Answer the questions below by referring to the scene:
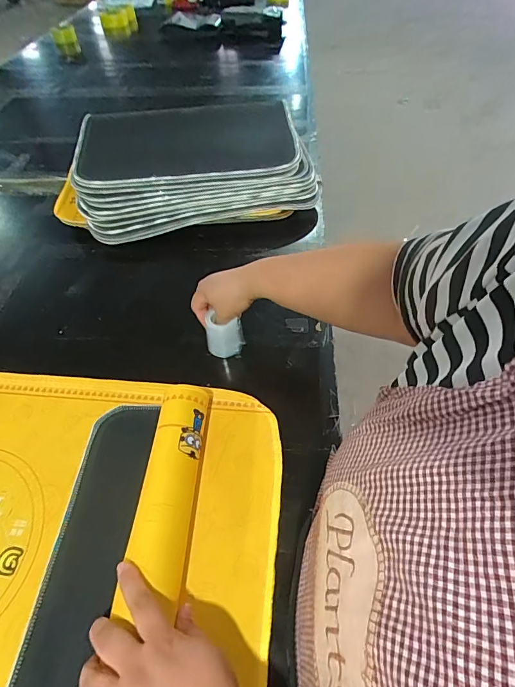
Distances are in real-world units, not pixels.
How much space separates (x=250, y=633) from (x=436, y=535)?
29.5 centimetres

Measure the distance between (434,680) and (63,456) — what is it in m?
0.48

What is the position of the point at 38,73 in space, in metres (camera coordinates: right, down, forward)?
(-0.981, -1.208, 1.704)

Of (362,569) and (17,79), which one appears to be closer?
(362,569)

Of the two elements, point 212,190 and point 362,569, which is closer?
point 362,569

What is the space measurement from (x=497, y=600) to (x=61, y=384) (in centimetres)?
58.1

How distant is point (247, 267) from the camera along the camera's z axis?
531 millimetres

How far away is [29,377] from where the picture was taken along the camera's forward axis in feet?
1.93

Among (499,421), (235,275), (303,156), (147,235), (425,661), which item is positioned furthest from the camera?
(303,156)

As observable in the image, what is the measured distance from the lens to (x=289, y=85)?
1.42 metres

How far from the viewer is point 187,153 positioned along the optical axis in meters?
0.99

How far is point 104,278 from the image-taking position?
746mm

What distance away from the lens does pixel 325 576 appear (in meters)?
0.24

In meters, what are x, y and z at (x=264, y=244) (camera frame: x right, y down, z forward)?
(0.016, -0.209, 0.801)

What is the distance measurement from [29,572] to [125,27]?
9.097 ft

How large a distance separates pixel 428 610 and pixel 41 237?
3.109ft

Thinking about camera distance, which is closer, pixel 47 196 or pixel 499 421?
pixel 499 421

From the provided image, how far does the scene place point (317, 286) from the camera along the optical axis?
1.488 feet

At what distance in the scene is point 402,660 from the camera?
0.537 ft

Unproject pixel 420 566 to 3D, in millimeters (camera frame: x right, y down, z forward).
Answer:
(76, 104, 178)

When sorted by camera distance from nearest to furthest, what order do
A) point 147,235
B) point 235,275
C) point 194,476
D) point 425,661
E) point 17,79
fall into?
point 425,661
point 194,476
point 235,275
point 147,235
point 17,79

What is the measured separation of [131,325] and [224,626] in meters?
0.47

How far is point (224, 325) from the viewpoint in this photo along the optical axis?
575 mm
